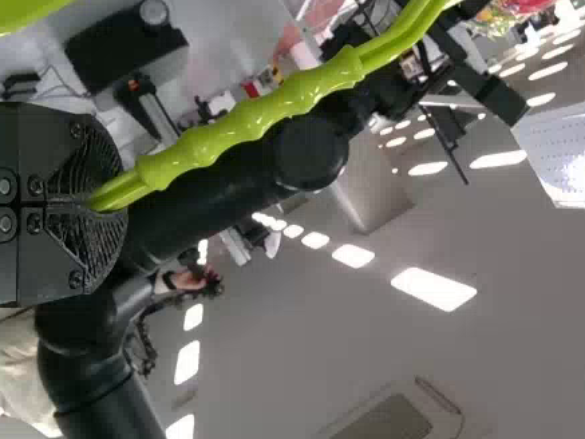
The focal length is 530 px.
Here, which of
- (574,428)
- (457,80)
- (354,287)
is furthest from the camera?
(354,287)

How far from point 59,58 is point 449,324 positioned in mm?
2800

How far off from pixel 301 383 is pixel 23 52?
8.883ft

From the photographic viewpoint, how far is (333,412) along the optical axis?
3.236 meters

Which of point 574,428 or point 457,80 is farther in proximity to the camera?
point 574,428

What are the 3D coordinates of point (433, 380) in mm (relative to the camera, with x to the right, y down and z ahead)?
(792, 907, 2962)

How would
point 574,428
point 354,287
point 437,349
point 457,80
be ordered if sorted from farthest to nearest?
point 354,287 → point 437,349 → point 574,428 → point 457,80

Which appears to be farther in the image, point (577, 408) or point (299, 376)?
point (299, 376)

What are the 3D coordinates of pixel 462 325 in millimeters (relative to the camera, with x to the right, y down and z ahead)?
(1058, 662, 3263)

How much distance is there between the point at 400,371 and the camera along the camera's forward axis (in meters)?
3.218

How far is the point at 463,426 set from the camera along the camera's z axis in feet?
8.287

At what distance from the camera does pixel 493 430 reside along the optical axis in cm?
239.7

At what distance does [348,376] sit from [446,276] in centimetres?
109.1

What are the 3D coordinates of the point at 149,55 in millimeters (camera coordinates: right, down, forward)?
(-745, -856, 2726)

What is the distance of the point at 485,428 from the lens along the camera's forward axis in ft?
7.975

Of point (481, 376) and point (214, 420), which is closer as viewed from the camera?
point (481, 376)

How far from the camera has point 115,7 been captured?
2.681 m

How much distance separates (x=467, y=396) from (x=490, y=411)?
7.39 inches

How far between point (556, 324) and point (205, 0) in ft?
9.134

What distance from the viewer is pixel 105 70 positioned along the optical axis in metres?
2.704

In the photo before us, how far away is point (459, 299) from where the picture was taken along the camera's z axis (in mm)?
3567

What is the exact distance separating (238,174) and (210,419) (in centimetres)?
393.3

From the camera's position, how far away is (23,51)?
2570mm
